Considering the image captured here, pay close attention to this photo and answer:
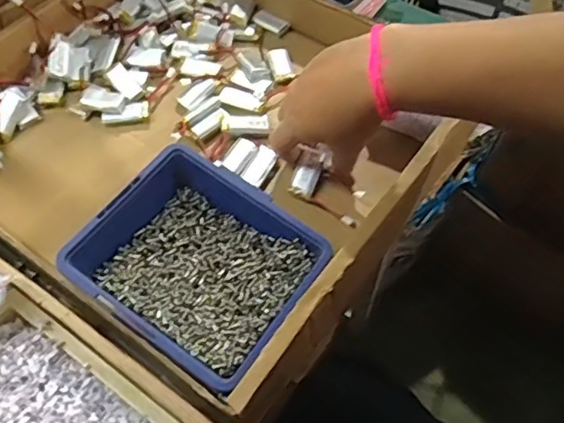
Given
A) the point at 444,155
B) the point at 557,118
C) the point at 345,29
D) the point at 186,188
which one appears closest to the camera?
the point at 557,118

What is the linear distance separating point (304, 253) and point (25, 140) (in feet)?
0.912

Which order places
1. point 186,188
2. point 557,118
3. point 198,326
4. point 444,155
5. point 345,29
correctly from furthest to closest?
point 345,29 → point 444,155 → point 186,188 → point 198,326 → point 557,118

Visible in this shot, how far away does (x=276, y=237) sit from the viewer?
402 millimetres

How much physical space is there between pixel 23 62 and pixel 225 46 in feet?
0.609

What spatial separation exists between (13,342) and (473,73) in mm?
335

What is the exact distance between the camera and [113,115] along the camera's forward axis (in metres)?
0.500

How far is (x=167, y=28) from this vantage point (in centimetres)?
56.6

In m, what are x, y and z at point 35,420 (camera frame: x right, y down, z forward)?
(-0.150, 0.128, 0.348)

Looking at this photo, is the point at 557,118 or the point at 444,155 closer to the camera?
the point at 557,118

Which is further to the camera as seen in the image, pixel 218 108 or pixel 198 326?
pixel 218 108

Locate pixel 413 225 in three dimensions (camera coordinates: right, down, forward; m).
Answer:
(0.234, 0.025, 1.006)

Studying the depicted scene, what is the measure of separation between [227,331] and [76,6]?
35.4cm

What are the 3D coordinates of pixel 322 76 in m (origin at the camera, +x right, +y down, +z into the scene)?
(0.027, -0.091, 0.383)

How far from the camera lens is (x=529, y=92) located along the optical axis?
323 mm

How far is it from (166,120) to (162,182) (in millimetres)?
116

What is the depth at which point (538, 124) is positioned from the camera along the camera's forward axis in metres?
0.330

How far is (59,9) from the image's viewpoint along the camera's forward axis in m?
0.527

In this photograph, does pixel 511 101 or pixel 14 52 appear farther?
pixel 14 52

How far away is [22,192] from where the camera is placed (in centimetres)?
46.9

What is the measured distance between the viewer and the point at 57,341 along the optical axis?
0.368 metres

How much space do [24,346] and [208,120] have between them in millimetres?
230

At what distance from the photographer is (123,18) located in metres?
0.561
